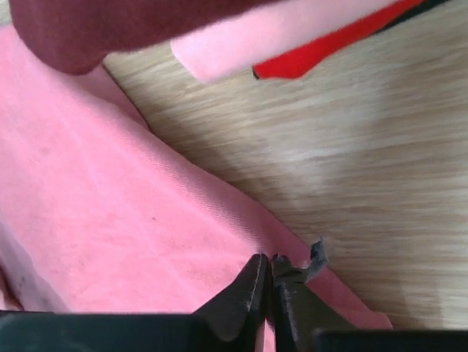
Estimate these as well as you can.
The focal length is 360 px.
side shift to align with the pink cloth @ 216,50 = left 0.5 inches
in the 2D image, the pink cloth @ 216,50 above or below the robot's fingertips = above
